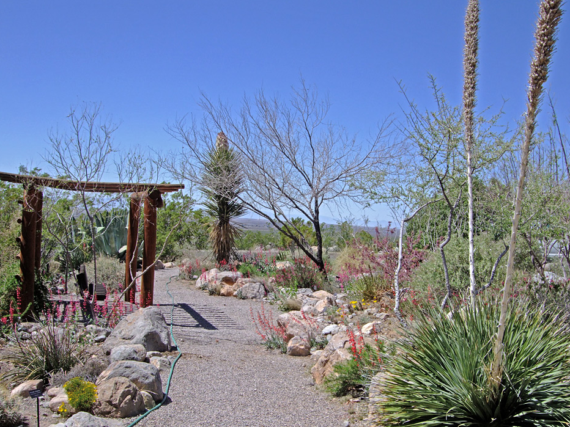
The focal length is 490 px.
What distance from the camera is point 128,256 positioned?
10291 millimetres

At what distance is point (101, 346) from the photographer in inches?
252

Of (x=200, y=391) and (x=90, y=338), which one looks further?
(x=90, y=338)

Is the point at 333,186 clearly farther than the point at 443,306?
Yes

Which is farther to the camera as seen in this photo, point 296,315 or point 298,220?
point 298,220

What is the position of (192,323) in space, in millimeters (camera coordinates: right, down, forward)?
(-1741, 2074, 9284)

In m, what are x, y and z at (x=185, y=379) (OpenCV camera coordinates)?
(-1.17, 1.96, 5.82)

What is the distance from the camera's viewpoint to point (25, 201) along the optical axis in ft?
27.4

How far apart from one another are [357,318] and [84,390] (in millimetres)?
5028

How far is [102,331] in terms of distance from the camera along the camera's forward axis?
7269 millimetres

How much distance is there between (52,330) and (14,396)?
1205 millimetres

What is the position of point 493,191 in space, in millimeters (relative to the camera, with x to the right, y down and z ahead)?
(4051, -427, 9373)

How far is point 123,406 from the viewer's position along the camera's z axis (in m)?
4.54

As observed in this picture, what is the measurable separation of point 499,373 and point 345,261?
10.3 meters

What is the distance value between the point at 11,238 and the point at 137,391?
321 inches

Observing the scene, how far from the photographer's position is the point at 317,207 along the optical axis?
13266 millimetres

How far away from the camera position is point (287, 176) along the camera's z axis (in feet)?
42.8

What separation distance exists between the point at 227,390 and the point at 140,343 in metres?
1.76

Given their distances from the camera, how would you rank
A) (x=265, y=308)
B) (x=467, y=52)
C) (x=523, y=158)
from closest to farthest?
(x=523, y=158), (x=467, y=52), (x=265, y=308)

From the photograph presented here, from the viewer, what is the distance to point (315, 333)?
7702 millimetres

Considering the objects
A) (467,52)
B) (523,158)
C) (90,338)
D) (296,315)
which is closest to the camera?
(523,158)

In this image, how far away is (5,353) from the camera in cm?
614

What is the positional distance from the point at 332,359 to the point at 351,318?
3.04 m
